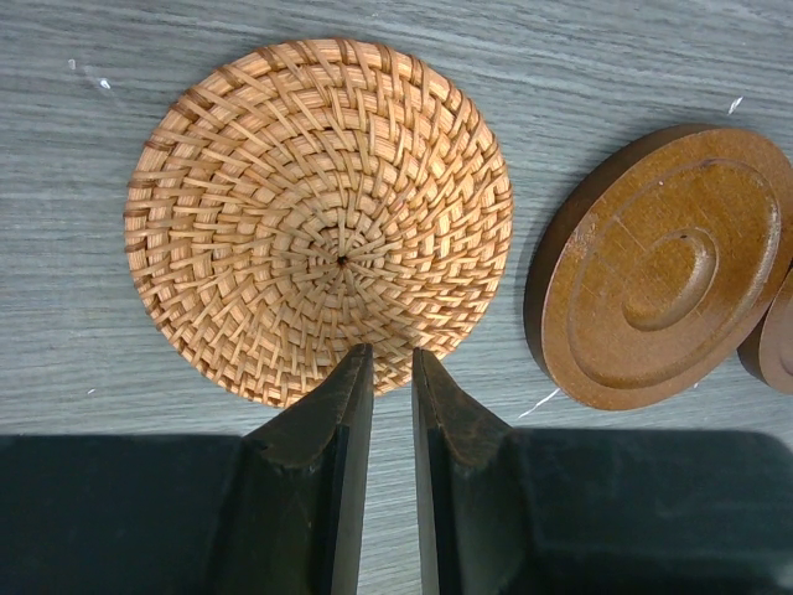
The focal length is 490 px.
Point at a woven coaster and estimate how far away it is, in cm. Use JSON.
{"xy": [317, 211], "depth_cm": 12.6}
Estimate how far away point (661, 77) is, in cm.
14.5
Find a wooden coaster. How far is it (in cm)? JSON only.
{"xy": [659, 267], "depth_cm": 17.0}
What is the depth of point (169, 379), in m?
0.143
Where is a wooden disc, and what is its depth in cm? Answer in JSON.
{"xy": [766, 352], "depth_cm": 20.7}
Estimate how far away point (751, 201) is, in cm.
16.6
